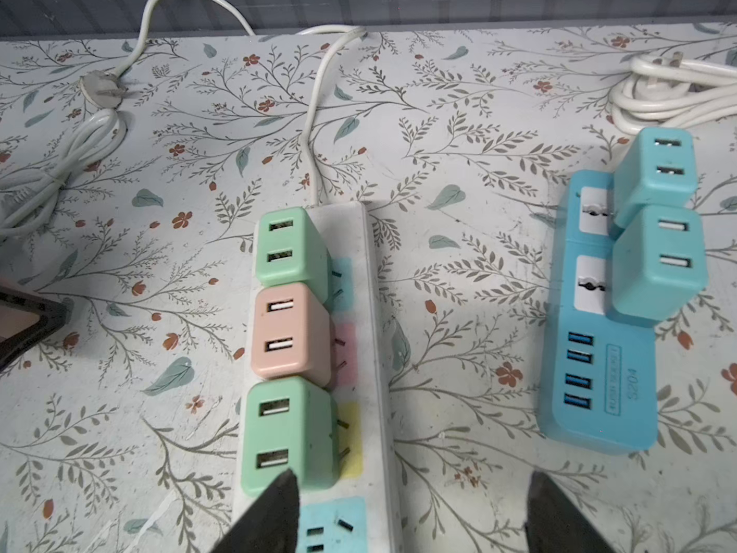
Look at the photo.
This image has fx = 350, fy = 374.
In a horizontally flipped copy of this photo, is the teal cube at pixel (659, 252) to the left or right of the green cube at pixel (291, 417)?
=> left
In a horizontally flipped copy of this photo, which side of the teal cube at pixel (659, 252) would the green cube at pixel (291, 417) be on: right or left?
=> right
